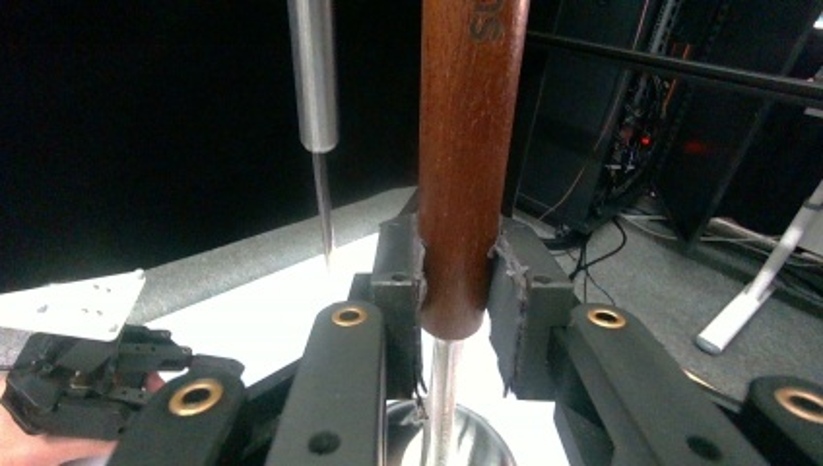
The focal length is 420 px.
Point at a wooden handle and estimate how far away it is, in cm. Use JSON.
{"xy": [472, 28], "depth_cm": 7.0}
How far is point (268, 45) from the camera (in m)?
1.174
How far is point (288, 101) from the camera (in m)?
1.287
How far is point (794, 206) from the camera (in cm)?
164.2
